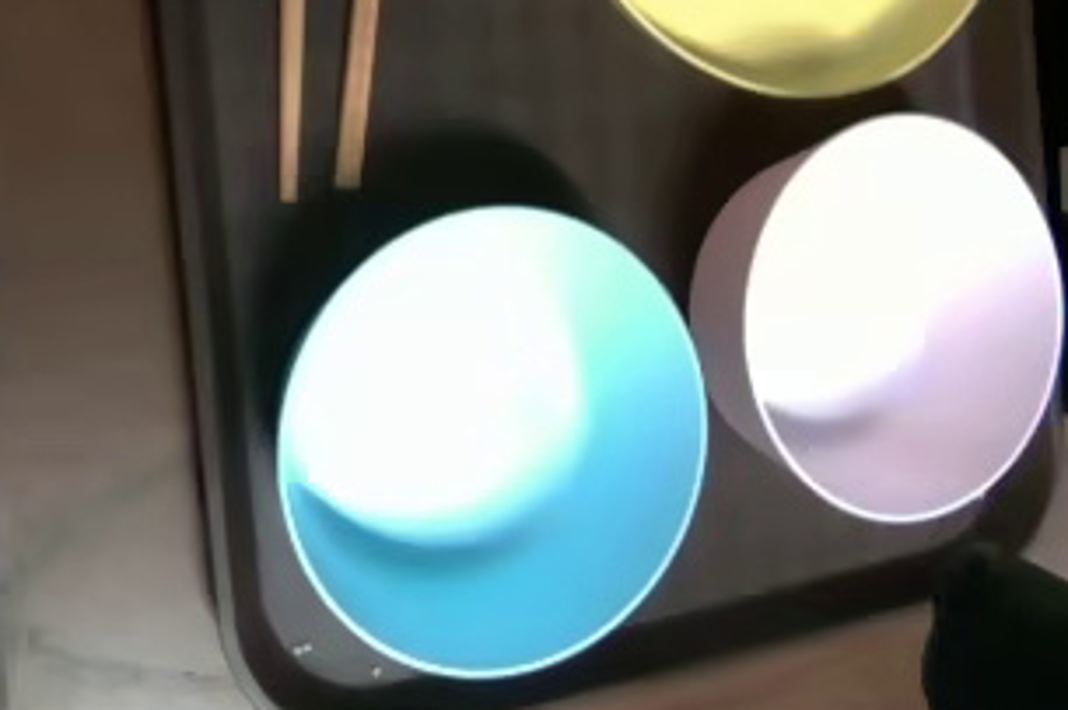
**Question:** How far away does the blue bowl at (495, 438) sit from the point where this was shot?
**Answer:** 33.4 centimetres

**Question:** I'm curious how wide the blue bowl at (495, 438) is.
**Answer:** 11.6 centimetres

